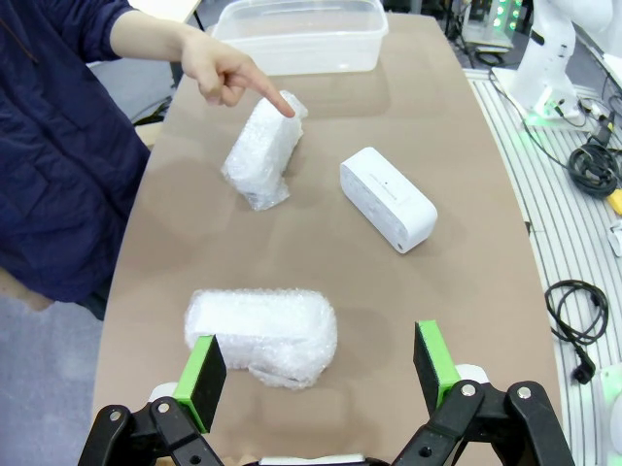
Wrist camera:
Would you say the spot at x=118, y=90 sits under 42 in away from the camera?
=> No
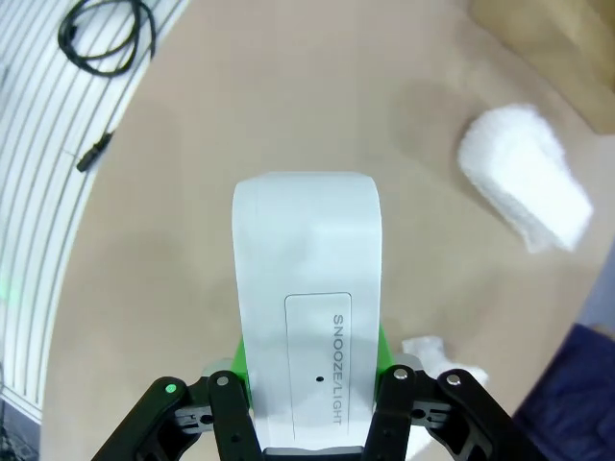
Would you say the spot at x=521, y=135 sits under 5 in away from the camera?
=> No
